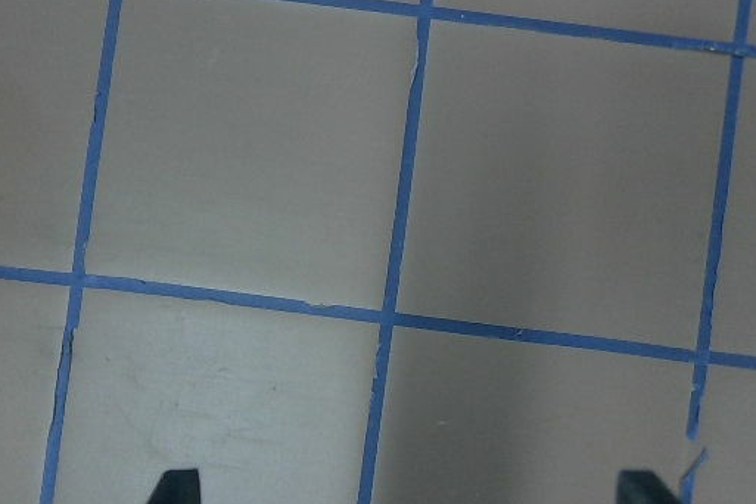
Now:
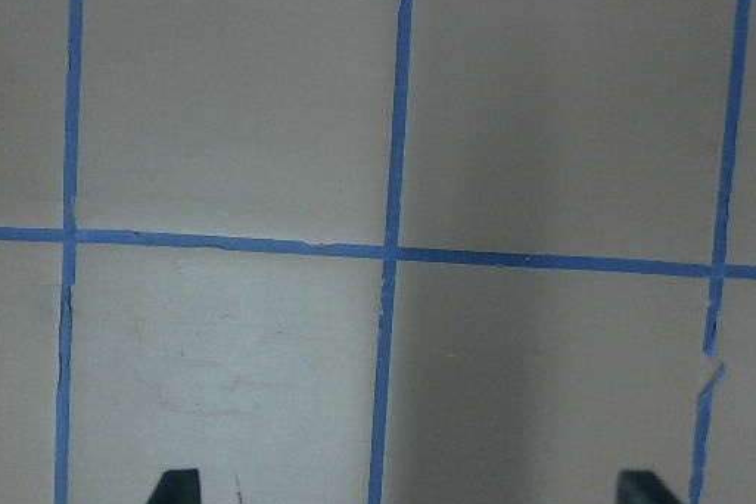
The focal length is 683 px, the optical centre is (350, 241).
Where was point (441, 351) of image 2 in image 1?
[431, 418]
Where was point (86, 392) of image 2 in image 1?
[77, 436]
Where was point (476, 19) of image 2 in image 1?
[482, 103]
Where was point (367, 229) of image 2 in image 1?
[367, 293]
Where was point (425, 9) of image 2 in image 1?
[434, 90]
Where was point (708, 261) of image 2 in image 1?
[692, 346]
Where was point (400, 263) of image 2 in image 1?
[396, 328]
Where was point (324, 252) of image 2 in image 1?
[324, 313]
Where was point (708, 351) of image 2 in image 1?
[690, 435]
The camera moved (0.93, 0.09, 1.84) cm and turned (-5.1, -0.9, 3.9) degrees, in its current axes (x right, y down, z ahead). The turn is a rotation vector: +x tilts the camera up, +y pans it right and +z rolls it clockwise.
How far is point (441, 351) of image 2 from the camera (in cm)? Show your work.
Match in image 1: (431, 418)
Lens distortion: small
With the camera's turn undone = (431, 418) rotated by (5.1, 0.9, -3.9) degrees = (450, 349)
Parallax in x = 450 - 441 = 9 px, too small to triangulate
Depth by eye: about 51.0 cm
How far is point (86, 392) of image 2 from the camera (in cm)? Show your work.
Match in image 1: (77, 436)
Lens distortion: small
With the camera's turn undone = (77, 436) rotated by (5.1, 0.9, -3.9) degrees = (107, 388)
Parallax in x = 107 - 86 = 21 px
Pixels from centre = 107 - 350 = -243 px
Depth = (focal length * move right - pixels from centre * move ahead) / parallax = (683 * 0.93 - (-243) * 1.84) / 21 = (635.19 - (-447.12)) / 21 = 1082.31 / 21 = 51.5 cm
